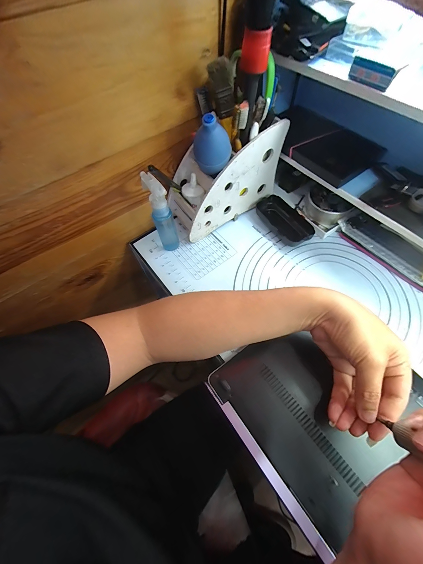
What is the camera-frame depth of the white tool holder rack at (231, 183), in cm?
39.7
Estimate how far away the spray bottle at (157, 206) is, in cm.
36.5
